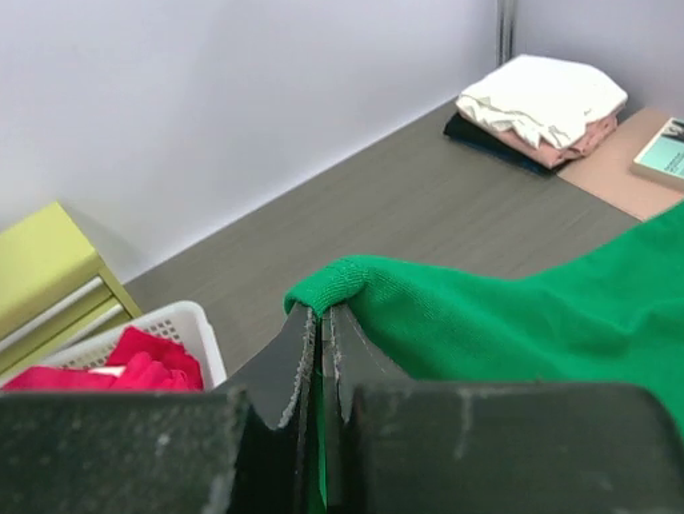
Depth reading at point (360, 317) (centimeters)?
14.3 centimetres
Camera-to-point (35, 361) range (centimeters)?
72.2 centimetres
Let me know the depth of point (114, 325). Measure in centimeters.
79.4 centimetres
